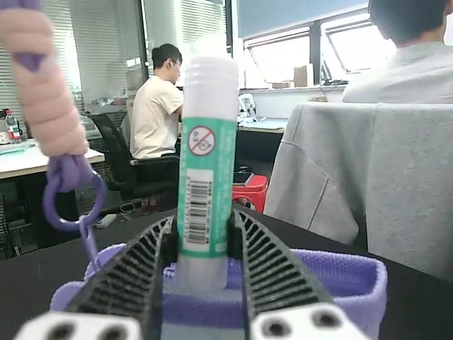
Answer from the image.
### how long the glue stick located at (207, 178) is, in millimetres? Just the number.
90

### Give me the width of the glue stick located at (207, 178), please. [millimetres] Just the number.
21

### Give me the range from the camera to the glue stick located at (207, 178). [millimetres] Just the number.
125

